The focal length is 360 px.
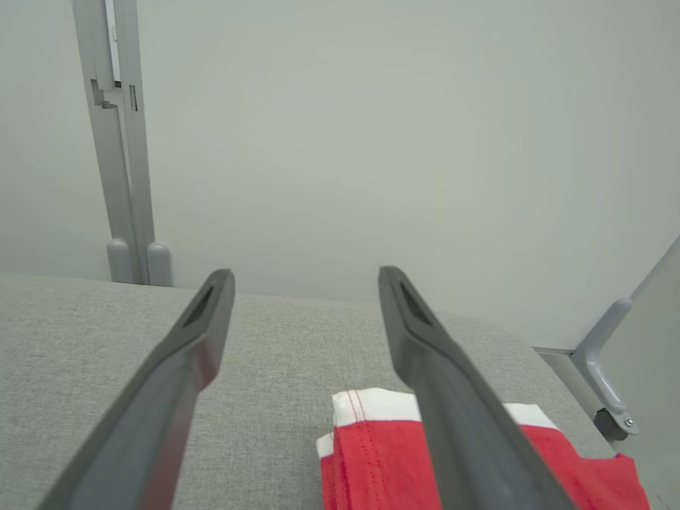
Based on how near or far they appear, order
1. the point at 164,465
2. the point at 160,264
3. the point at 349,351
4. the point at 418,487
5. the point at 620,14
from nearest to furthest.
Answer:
the point at 164,465 < the point at 418,487 < the point at 349,351 < the point at 620,14 < the point at 160,264

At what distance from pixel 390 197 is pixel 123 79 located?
1.426 ft

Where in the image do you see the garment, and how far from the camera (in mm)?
(374, 458), 189 mm

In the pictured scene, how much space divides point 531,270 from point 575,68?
350mm

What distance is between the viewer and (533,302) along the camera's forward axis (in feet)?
2.554

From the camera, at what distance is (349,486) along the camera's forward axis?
0.178 m

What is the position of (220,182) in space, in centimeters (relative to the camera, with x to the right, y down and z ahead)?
(-19.0, -11.7, 55.8)

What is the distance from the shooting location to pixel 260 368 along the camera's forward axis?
29.1 cm

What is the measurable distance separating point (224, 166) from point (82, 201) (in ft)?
0.817

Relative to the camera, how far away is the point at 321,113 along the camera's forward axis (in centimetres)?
52.1

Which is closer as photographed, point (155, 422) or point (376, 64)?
point (155, 422)

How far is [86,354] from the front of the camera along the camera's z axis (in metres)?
0.258

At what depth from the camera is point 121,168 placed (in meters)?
0.525

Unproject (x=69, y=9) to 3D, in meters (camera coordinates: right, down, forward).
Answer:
(-0.341, -0.313, 0.403)

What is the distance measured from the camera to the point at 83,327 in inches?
11.05

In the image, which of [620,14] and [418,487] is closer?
[418,487]

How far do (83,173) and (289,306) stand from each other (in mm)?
423

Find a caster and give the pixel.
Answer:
(607,423)

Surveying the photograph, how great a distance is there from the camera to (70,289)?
319 millimetres
